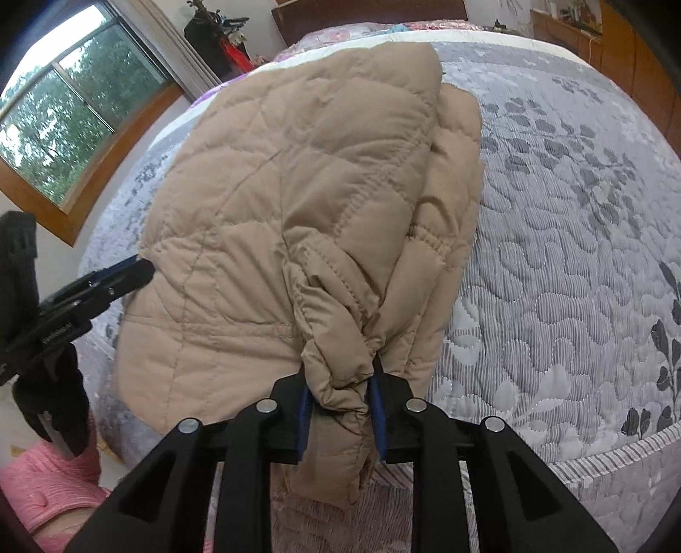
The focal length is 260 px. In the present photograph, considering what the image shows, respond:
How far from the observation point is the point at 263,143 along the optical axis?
156 millimetres

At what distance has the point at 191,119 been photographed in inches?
21.63

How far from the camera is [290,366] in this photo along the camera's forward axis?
0.420 ft

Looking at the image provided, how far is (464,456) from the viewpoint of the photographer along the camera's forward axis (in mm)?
63

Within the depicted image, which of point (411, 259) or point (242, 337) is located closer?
point (411, 259)

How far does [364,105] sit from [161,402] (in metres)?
0.23

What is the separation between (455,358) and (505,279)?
59mm

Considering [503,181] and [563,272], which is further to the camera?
[503,181]

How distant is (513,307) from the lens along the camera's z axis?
131mm

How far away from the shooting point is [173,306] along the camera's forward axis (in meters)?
0.15

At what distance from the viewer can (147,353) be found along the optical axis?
15.4 cm

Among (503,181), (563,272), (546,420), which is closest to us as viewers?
(546,420)

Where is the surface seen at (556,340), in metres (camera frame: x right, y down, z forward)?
(0.130, 0.031, 0.115)

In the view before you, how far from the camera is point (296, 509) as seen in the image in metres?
0.13

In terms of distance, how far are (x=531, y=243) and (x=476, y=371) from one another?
93mm

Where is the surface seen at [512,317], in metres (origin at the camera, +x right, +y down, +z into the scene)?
(0.101, 0.016, 0.129)

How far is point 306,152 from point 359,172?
4.1 cm
